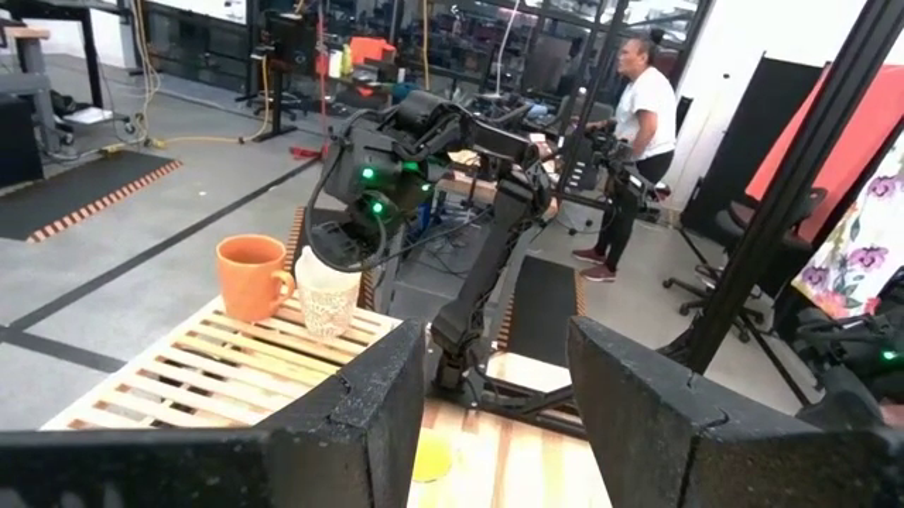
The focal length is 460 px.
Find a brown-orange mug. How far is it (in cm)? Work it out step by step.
Pixel: (252, 274)
Opposite edges: (249, 235), (263, 320)
Size in pixels = √((263 - 249)² + (320 - 235)²) = 86 px
Physical size ≈ 12.4 cm
Distance = focal length · physical size / size in pixels = 460 · 12.4 / 86 = 66.3 cm
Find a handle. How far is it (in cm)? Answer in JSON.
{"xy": [284, 275], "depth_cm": 63.3}
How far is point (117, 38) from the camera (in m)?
5.488
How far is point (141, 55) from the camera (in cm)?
552.6
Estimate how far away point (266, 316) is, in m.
0.658
